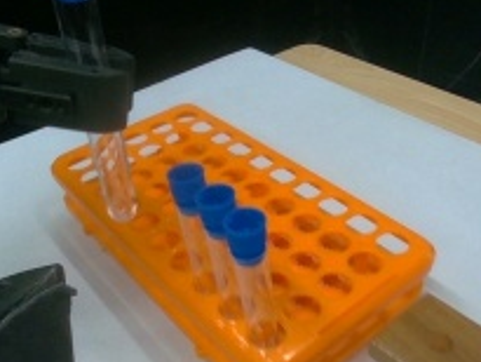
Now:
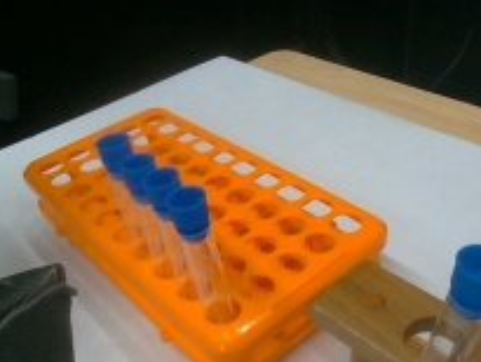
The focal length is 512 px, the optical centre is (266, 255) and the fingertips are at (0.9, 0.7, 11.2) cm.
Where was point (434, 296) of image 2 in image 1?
out of view
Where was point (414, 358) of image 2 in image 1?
out of view
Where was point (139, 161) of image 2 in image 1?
[187, 171]
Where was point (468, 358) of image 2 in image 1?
out of view
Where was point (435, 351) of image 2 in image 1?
out of view
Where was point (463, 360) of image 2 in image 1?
out of view
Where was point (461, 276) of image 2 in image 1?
out of view
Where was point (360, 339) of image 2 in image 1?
out of view
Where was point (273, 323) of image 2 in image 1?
[319, 349]
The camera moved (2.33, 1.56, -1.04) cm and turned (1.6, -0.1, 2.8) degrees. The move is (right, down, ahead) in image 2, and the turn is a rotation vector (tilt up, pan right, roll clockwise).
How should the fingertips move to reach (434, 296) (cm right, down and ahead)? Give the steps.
Same point in image 1: out of view, so can't triangulate
Depth by eye ≈ 19.0 cm
Right of the camera = (x − centre x) × depth ÷ focal length = (434 − 266) × 19.0 ÷ 512 = 6.2 cm
Down from the camera = (y − centre y) × depth ÷ focal length = (296 − 255) × 19.0 ÷ 512 = 1.5 cm
From the fingertips = (right, down, depth) − fingertips = (6.2, 1.5, 19.0) − (0.9, 0.7, 11.2) = (5.3, 0.8, 7.8) cm
Between the fingers? no
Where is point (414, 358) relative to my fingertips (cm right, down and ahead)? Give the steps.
Same point in image 1: out of view, so can't triangulate
Depth by eye ≈ 17.1 cm
Right of the camera = (x − centre x) × depth ÷ focal length = (414 − 266) × 17.1 ÷ 512 = 4.9 cm
Down from the camera = (y − centre y) × depth ÷ focal length = (358 − 255) × 17.1 ÷ 512 = 3.4 cm
From the fingertips = (right, down, depth) − fingertips = (4.9, 3.4, 17.1) − (0.9, 0.7, 11.2) = (4.0, 2.7, 5.9) cm
Between the fingers? no
